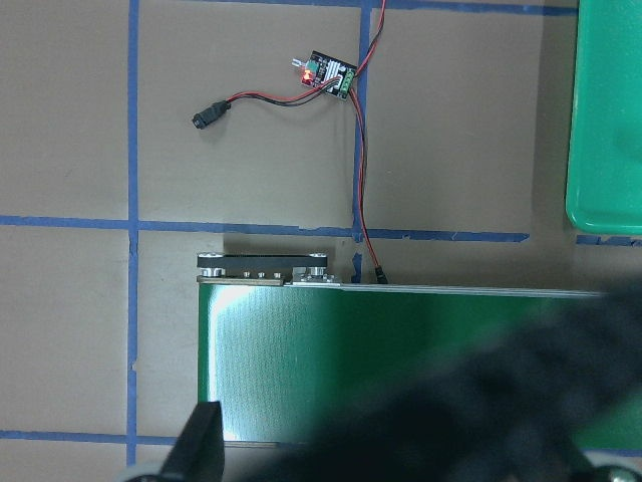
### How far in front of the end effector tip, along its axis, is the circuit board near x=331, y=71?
Estimated 34.4 cm.

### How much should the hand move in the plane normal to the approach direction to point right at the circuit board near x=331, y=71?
The offset is 0.7 cm left and 19.6 cm up.

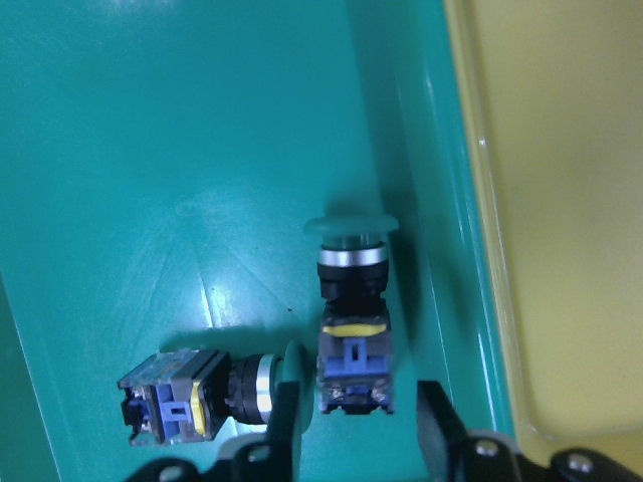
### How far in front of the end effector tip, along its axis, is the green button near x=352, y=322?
Estimated 2.3 cm.

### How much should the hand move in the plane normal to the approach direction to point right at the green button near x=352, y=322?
The offset is 0.1 cm left and 2.4 cm up.

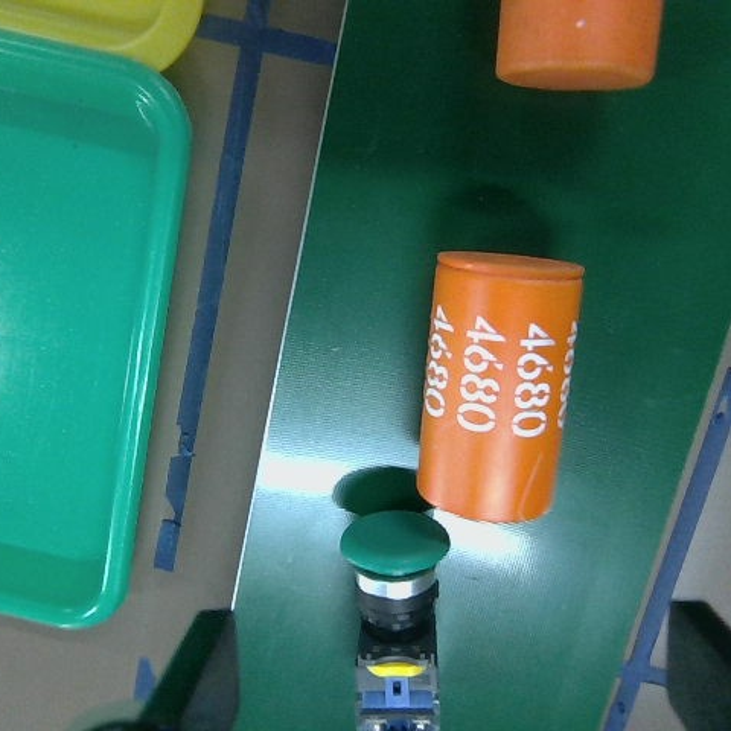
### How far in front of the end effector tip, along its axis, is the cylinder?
Estimated 5.3 cm.

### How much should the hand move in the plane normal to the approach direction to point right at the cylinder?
The offset is 1.9 cm right and 4.5 cm up.

